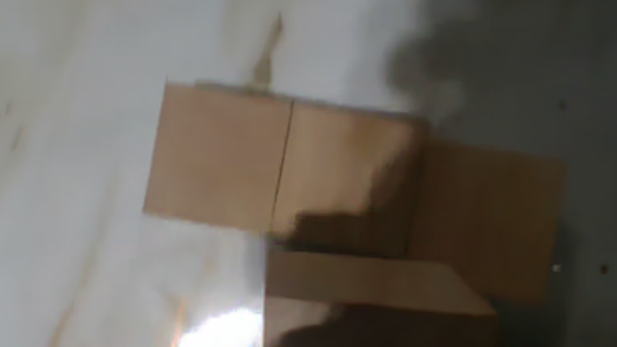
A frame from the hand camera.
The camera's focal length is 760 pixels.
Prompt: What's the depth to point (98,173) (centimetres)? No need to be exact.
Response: 39 centimetres

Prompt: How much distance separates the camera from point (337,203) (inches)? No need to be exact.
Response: 13 inches

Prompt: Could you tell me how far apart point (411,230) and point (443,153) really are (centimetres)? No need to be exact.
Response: 4 centimetres

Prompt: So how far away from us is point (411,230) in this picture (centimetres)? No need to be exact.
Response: 33 centimetres

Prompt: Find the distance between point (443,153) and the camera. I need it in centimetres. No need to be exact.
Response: 33 centimetres

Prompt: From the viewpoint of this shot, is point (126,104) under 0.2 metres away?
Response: No

